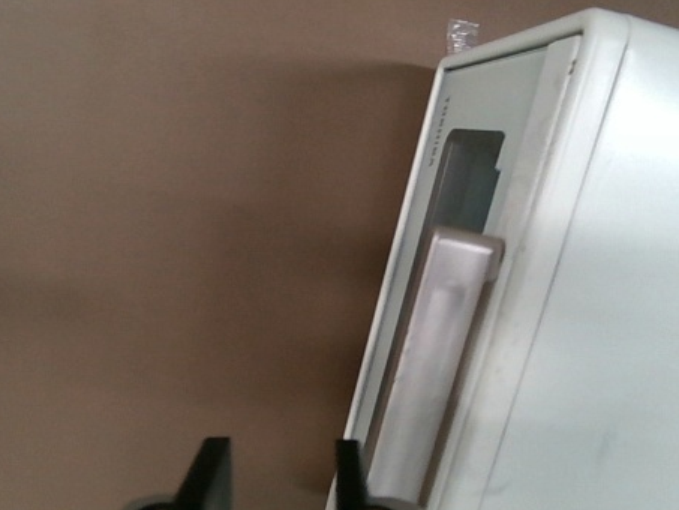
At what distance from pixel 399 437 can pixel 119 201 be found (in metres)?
0.239

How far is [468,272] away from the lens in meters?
0.213

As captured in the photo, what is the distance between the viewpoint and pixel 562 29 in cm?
20.6

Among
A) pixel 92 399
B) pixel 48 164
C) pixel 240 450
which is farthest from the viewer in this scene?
pixel 240 450

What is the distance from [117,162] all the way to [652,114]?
0.968 feet

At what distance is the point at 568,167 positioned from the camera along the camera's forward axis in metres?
0.197

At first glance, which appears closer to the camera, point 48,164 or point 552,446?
point 552,446

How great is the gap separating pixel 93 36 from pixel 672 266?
32.7 cm

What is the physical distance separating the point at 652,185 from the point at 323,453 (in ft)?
1.016

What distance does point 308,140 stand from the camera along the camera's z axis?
374mm

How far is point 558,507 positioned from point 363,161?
0.775 feet

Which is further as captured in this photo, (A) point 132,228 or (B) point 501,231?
(A) point 132,228

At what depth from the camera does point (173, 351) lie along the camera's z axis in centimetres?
39.3

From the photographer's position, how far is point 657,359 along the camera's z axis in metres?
0.217

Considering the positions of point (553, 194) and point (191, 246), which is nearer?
point (553, 194)

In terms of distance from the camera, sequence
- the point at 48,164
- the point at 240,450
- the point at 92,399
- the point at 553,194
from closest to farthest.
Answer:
the point at 553,194 → the point at 48,164 → the point at 92,399 → the point at 240,450

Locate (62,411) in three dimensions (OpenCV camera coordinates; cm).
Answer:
(-19.2, 10.8, 39.1)

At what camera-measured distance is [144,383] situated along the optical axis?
39.5 cm

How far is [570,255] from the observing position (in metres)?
0.203

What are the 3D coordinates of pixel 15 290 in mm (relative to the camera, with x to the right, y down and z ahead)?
(-210, 23, 368)

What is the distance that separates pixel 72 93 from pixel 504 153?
0.261m

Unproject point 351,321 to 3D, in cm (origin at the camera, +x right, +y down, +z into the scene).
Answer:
(0.8, 4.7, 40.8)

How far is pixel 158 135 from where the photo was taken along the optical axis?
1.182 ft
